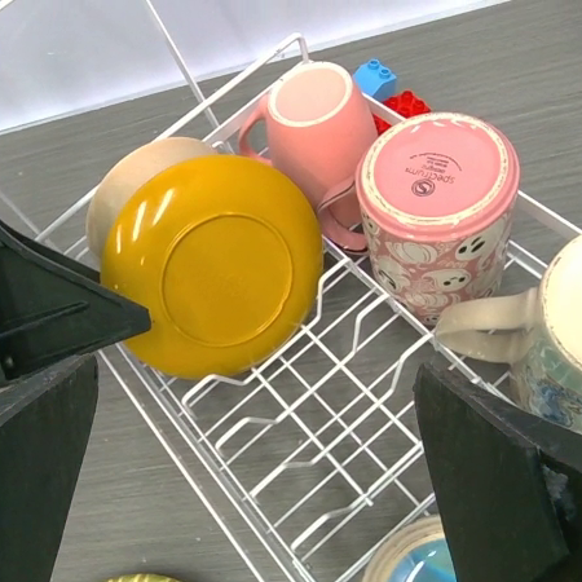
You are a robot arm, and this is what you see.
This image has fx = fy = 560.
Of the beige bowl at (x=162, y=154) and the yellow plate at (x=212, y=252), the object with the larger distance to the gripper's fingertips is the beige bowl.
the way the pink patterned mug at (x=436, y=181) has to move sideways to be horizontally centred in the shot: left.
